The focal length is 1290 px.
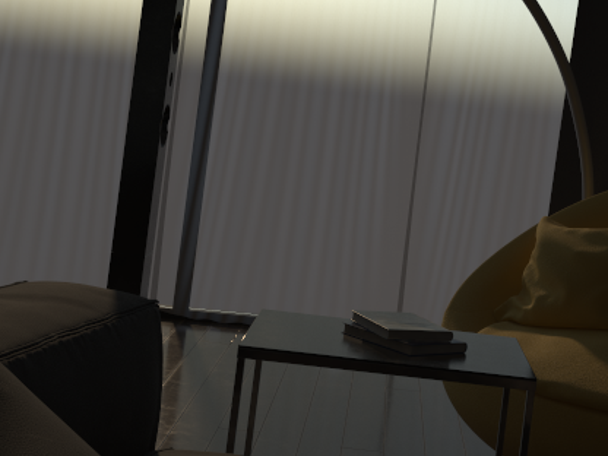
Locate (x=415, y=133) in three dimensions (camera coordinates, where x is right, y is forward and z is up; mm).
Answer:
(505, 5818, 425)

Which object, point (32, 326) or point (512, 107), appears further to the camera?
point (512, 107)

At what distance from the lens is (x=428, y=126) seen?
5818 millimetres

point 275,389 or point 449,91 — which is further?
point 449,91

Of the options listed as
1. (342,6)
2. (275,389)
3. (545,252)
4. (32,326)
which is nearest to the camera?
(32,326)

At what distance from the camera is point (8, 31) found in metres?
5.76

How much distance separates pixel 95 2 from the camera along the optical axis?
18.8 ft

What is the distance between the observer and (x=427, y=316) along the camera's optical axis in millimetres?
5921

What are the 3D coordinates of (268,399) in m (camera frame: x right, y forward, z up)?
(-0.12, 4.60, -0.59)

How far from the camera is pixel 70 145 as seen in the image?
18.9 ft

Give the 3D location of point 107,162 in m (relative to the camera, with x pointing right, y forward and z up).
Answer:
(-0.86, 5.81, 0.29)

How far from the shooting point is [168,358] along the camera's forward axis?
5096 mm

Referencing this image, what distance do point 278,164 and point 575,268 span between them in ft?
6.79

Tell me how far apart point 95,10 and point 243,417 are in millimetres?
2224

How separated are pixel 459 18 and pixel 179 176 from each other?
1.45 m

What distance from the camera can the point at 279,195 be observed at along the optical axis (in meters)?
5.82

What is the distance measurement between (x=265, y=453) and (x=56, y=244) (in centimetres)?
218

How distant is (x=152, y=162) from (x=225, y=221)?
3.07 m

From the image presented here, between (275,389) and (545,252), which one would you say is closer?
(545,252)

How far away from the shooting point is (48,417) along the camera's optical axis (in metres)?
1.66

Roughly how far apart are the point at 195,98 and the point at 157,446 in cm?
225

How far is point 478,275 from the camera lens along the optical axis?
4.39 meters

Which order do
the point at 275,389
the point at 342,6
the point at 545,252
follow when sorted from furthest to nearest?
the point at 342,6, the point at 275,389, the point at 545,252
